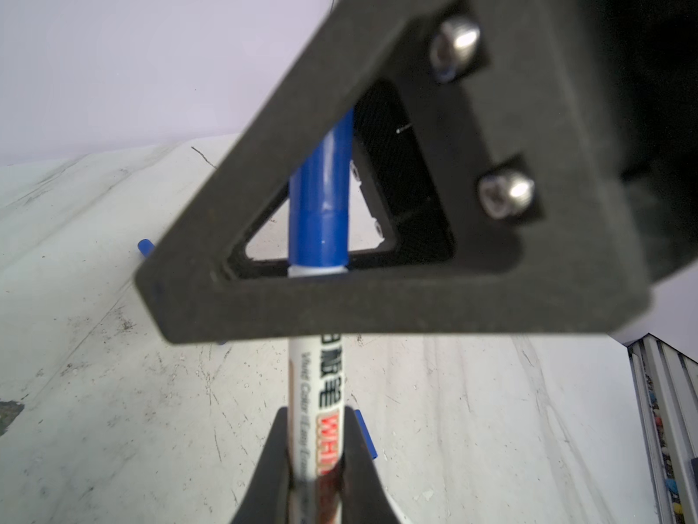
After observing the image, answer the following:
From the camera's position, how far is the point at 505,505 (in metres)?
0.257

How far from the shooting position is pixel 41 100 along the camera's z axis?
29.4 centimetres

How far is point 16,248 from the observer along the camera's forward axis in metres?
0.239

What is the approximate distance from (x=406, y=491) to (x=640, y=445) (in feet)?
0.986

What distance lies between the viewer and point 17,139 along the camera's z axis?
0.959 ft

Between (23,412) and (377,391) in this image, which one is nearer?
(23,412)

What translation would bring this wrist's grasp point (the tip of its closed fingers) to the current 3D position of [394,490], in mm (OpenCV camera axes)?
(44, 112, 137)

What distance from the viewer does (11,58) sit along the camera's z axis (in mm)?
260

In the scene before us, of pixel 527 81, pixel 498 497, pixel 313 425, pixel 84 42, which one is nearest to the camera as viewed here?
pixel 527 81

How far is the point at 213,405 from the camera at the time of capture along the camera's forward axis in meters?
0.220

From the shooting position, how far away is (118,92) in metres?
0.351

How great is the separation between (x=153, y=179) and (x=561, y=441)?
0.545 metres

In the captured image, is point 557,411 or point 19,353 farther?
point 557,411

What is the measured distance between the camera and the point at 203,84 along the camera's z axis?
17.31 inches

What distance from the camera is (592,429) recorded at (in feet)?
1.152

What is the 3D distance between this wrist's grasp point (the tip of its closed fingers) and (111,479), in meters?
0.175

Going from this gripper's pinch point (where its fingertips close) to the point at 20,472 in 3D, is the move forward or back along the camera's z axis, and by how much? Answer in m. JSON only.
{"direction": "forward", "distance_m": 0.061}

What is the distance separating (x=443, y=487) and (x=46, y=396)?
30.0 cm

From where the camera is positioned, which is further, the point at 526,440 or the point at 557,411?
the point at 557,411

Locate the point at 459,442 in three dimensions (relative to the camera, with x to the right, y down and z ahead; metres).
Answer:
(0.096, 0.151, 0.279)

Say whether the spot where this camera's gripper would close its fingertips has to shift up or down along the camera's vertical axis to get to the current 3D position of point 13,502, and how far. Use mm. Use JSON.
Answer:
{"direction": "down", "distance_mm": 77}

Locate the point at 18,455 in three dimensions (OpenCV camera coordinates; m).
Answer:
(-0.201, 0.110, 0.160)

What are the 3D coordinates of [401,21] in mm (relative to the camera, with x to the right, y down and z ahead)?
(7, -32, 42)

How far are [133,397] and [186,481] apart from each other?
6.9 cm

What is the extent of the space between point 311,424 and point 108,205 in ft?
1.234

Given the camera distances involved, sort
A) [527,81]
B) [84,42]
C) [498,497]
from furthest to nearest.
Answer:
[84,42], [498,497], [527,81]

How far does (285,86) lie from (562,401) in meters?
0.438
